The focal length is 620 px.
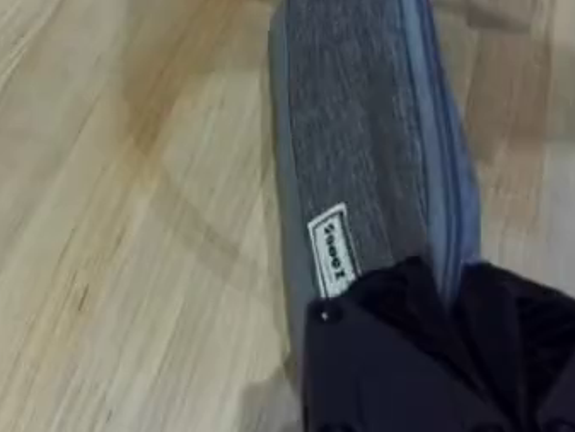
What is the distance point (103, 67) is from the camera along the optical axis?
12.67 inches

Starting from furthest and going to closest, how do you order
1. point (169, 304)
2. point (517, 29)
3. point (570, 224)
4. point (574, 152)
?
point (517, 29) → point (574, 152) → point (570, 224) → point (169, 304)

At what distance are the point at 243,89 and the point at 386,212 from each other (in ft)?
0.459

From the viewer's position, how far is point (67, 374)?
9.63 inches

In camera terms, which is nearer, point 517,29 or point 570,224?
point 570,224

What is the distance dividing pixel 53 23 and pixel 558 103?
0.281 metres

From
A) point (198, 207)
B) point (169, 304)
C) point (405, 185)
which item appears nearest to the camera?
point (405, 185)

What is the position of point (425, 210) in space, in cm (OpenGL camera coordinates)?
(4.6, 0.2, -20.6)

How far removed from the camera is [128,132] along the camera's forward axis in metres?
0.304

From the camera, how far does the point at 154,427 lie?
0.239 meters

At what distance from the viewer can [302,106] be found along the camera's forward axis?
0.269 meters

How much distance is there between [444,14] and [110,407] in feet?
0.946

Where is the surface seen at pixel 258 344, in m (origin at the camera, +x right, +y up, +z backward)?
(-0.012, -0.054, -0.261)

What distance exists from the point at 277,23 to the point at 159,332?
164 mm

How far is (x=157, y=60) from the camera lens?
0.329m

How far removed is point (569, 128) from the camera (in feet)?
1.127

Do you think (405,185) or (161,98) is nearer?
(405,185)

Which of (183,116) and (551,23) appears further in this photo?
(551,23)

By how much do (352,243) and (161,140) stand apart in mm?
123

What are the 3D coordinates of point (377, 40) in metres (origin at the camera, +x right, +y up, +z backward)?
(0.033, 0.065, -0.231)

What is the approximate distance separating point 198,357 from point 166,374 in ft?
0.048

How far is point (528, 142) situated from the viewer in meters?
0.335

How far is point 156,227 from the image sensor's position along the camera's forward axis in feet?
0.922
